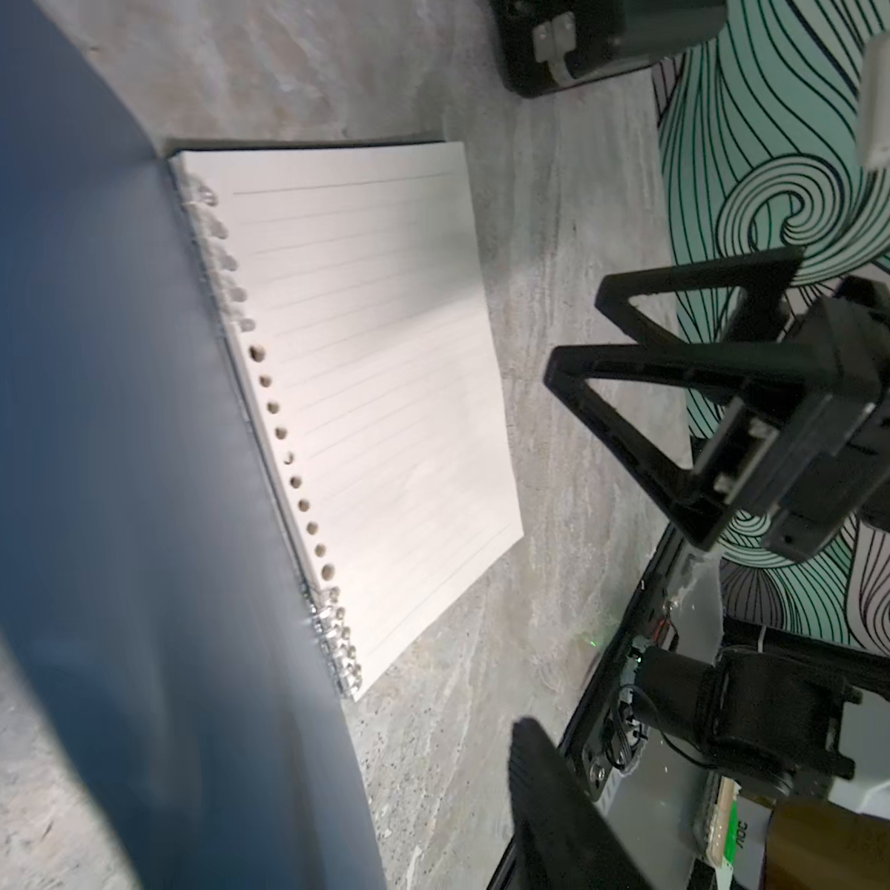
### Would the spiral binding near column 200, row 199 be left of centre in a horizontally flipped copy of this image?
no

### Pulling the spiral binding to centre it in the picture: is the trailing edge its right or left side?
left

